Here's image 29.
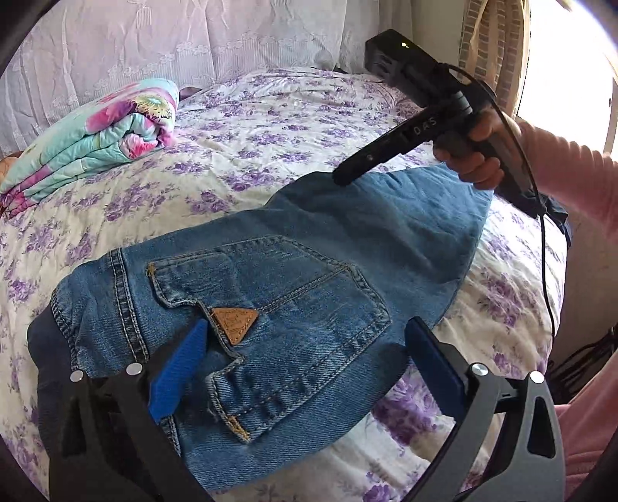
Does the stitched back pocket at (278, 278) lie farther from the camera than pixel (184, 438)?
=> yes
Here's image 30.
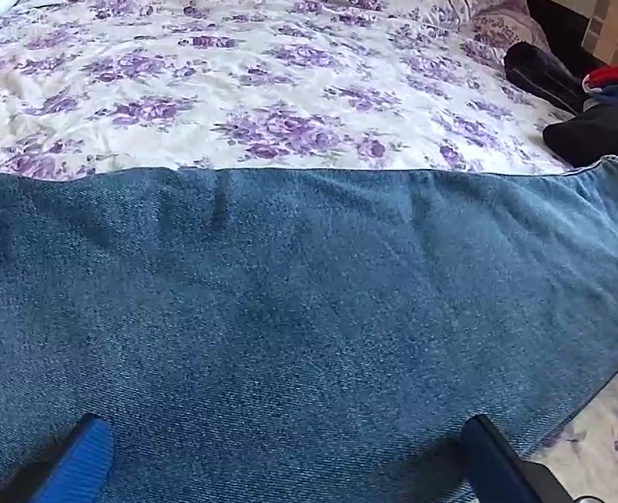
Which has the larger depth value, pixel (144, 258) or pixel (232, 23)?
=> pixel (232, 23)
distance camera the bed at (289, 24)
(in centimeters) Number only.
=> 46.8
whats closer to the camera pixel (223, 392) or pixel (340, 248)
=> pixel (223, 392)
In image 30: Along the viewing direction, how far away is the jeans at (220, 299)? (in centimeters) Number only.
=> 13.1
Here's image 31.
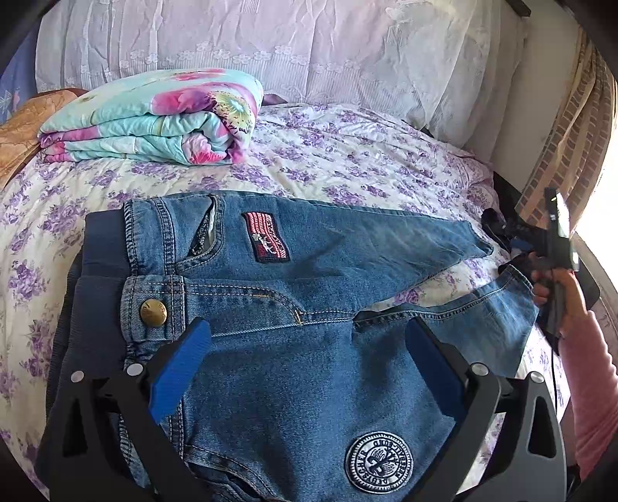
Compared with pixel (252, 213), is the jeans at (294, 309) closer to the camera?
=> yes
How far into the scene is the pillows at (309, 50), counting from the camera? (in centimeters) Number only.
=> 51.1
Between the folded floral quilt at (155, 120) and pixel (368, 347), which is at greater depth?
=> folded floral quilt at (155, 120)
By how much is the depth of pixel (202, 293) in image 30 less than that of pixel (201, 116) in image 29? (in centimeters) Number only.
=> 38.1
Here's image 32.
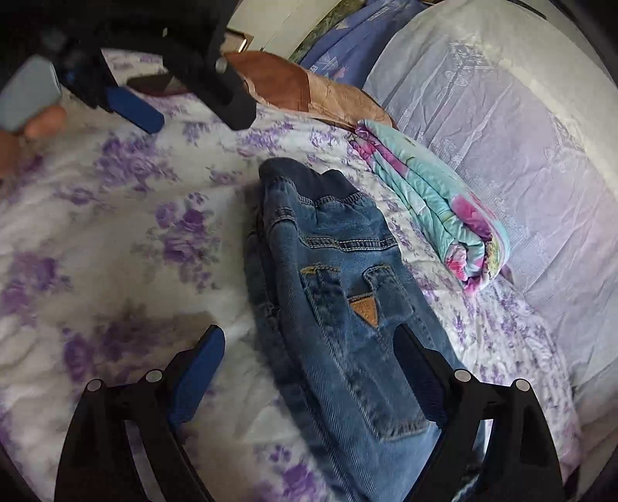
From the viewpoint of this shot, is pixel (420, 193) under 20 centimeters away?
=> no
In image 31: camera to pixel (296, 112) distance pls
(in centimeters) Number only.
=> 58.5
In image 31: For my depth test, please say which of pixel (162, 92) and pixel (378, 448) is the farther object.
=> pixel (162, 92)
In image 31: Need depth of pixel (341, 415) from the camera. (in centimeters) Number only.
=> 12.4
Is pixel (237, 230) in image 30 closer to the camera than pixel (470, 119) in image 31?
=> yes
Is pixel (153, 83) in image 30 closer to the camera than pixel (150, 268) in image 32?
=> no
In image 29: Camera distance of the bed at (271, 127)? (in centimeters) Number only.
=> 45.3
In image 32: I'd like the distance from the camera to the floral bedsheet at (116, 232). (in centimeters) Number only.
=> 11.3
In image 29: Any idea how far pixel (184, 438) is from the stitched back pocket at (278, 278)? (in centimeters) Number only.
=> 9.9
